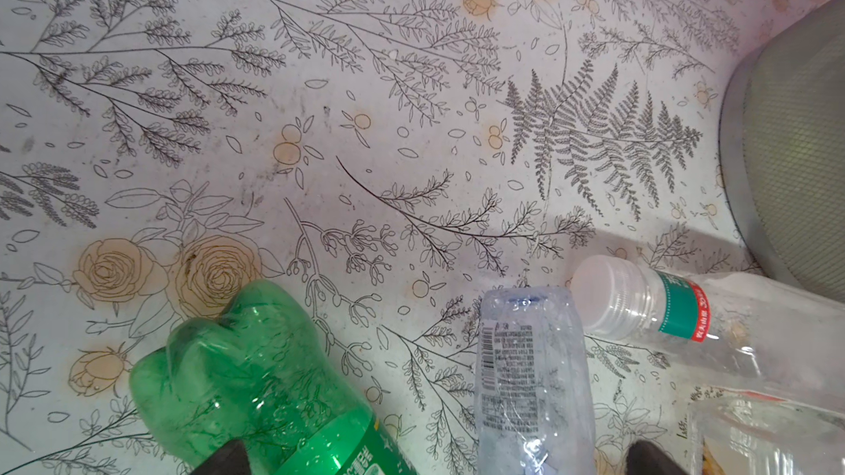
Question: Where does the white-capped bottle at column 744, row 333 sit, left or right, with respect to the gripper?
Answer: right

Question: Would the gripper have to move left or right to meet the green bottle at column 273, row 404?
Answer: left

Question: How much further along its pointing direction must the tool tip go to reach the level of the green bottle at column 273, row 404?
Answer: 3.4 cm

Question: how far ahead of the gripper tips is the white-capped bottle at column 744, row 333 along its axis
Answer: 9.4 cm

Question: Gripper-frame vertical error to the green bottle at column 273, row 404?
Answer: down: 2.2 cm

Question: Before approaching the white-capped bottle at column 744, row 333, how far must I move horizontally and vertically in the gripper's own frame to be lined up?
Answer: right: 15.4 cm, then down: 4.4 cm

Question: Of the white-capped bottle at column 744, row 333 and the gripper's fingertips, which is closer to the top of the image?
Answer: the white-capped bottle at column 744, row 333

